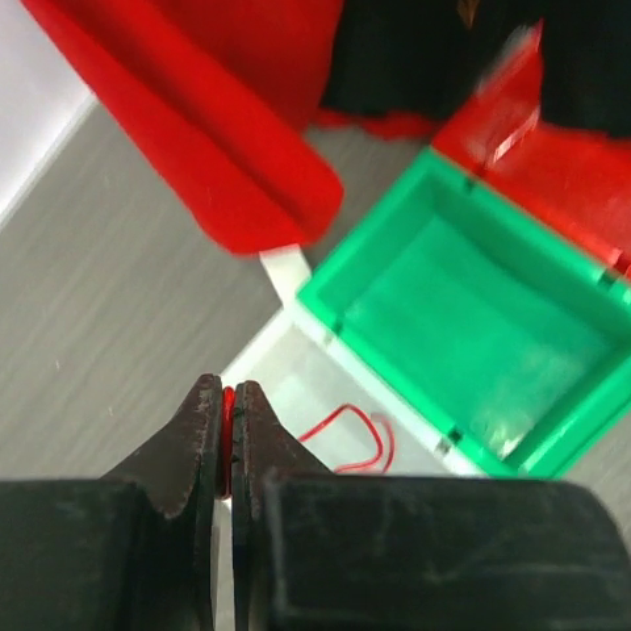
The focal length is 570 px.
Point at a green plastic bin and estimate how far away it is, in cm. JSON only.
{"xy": [514, 341], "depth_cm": 37.0}
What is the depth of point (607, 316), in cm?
31.5
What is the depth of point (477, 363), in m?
0.376
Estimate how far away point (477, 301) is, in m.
0.383
